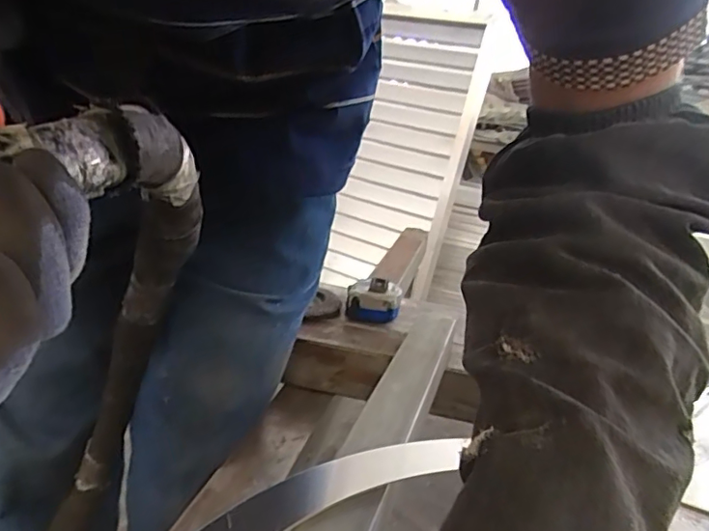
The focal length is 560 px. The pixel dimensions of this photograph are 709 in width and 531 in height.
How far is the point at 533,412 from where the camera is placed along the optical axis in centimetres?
17.7

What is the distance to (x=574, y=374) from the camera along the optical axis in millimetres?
188

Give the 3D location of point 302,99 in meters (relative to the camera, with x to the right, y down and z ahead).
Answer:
(-0.041, -0.132, 0.461)

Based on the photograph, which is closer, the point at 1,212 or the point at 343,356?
the point at 1,212

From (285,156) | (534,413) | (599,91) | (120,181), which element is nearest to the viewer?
(534,413)

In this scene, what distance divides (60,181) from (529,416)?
184mm

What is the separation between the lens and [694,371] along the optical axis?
0.686 ft

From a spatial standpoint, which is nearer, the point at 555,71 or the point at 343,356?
the point at 555,71

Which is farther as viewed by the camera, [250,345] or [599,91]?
[250,345]

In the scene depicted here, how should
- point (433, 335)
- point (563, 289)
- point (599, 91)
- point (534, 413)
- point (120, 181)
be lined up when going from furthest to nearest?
point (433, 335), point (120, 181), point (599, 91), point (563, 289), point (534, 413)

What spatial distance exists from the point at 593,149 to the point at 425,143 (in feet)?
6.90

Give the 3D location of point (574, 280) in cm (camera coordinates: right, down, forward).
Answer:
(8.6, 0.6, 21.4)

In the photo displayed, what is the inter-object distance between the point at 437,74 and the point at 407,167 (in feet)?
1.25

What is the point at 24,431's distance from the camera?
535 millimetres

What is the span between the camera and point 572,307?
206 mm

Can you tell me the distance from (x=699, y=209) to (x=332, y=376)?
431 millimetres

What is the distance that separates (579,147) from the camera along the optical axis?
0.801ft

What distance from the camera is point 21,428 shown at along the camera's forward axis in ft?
1.76

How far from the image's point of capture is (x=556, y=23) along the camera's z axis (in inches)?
9.27

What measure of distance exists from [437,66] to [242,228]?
79.09 inches

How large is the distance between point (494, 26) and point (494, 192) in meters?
2.09

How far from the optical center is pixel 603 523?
0.15 m

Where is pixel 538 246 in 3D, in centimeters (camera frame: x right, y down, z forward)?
(7.8, -0.8, 23.3)
